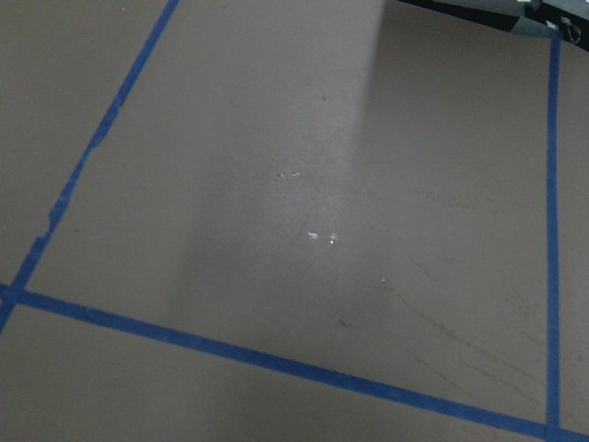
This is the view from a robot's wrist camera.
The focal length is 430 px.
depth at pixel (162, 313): 0.31 m
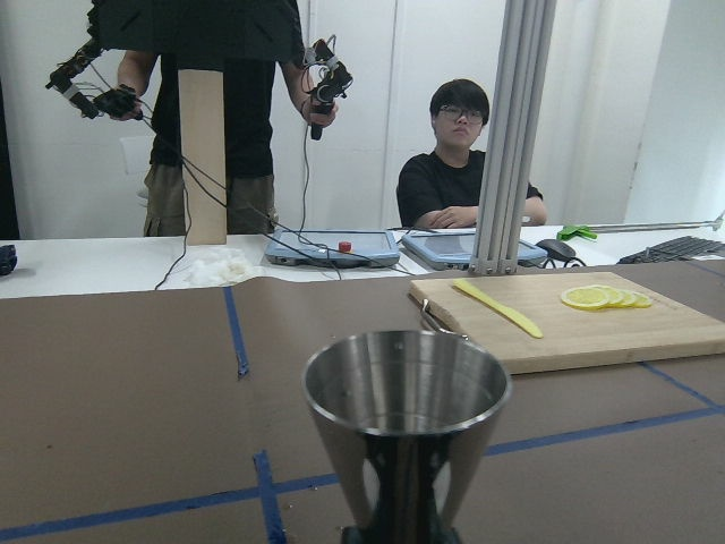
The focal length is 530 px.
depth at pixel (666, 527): 0.33 m
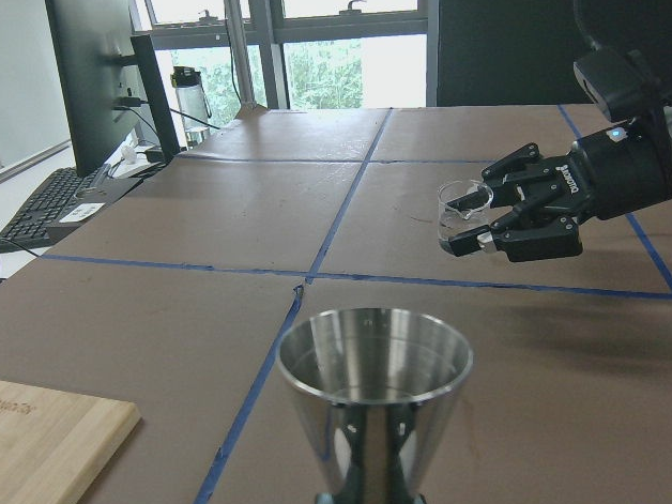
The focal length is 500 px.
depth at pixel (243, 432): 0.40 m
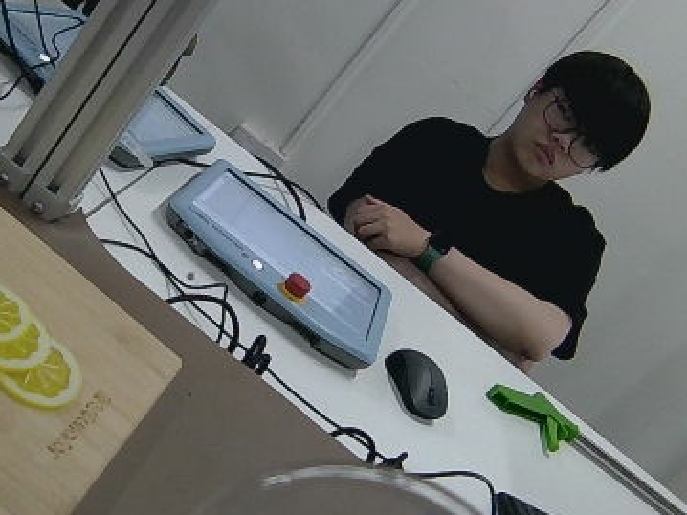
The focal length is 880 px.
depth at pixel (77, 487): 0.46 m
